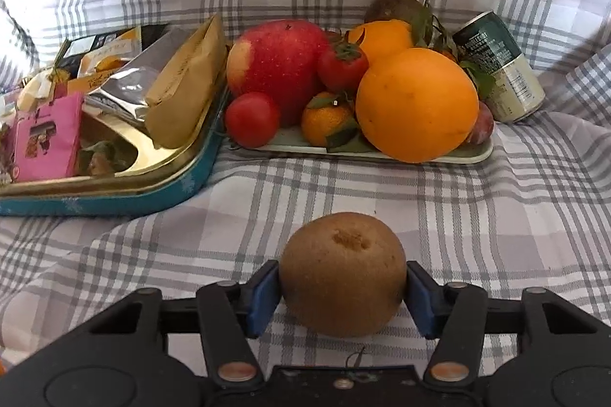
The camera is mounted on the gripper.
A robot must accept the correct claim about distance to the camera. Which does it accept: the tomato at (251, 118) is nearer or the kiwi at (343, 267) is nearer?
the kiwi is nearer
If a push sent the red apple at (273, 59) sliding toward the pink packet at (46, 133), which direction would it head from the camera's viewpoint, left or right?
left
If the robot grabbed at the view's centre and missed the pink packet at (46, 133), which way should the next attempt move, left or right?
left
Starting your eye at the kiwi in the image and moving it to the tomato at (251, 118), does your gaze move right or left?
left
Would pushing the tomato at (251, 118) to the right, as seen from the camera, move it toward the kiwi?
yes
